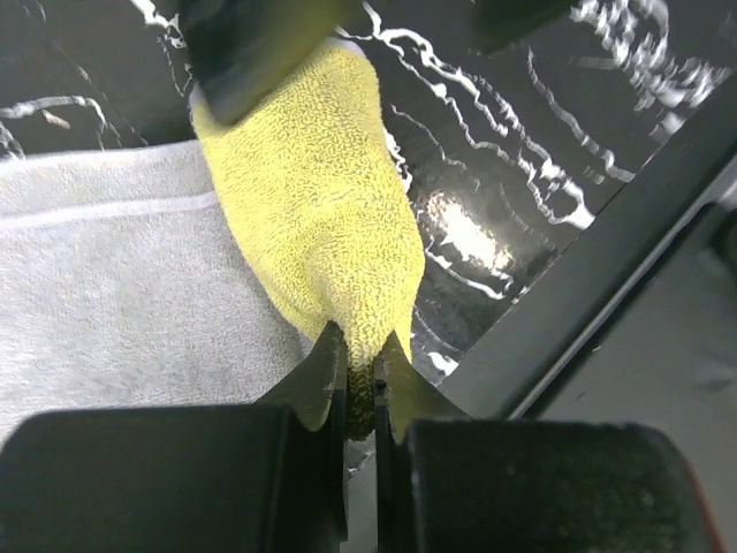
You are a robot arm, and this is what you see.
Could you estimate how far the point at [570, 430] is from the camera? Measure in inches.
Roughly 1.3 inches.
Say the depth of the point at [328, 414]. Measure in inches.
It's roughly 3.1 inches from the lens.
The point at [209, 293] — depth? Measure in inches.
Somewhere near 7.5 inches.
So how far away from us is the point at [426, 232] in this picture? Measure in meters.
I'd say 0.213 meters.
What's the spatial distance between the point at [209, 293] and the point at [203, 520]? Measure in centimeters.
About 17.0 centimeters.
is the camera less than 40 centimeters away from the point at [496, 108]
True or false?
true
